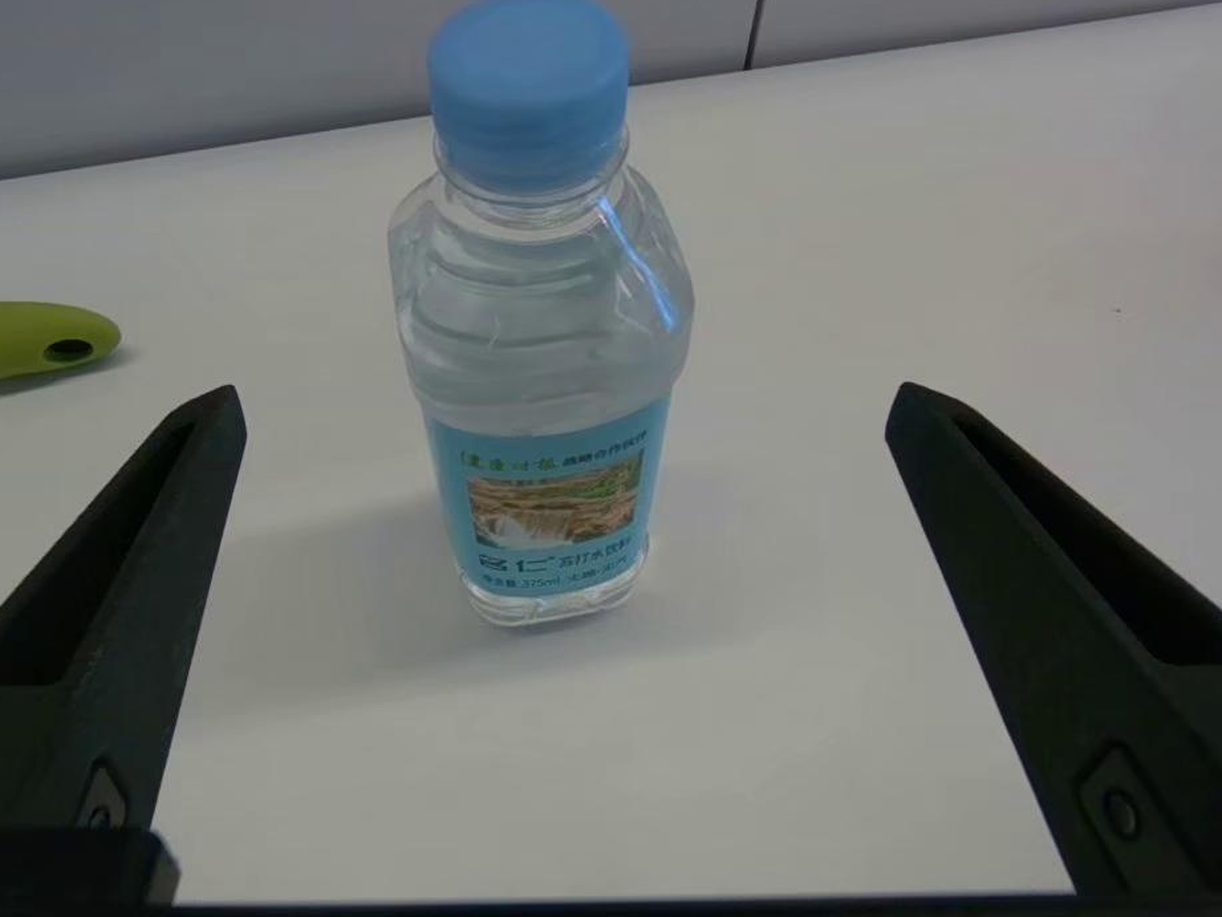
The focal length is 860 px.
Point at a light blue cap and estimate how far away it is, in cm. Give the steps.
Pixel: (532, 49)
Edge pixels: (430, 92), (626, 92)
Apparent size = 626 - 430 = 196 px
True size ≈ 3.0 cm
Distance from the camera = focal length * true size / apparent size = 860 * 3.0 / 196 = 13.2 cm
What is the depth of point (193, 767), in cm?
24.4
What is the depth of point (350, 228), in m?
0.367
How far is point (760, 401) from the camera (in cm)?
30.8
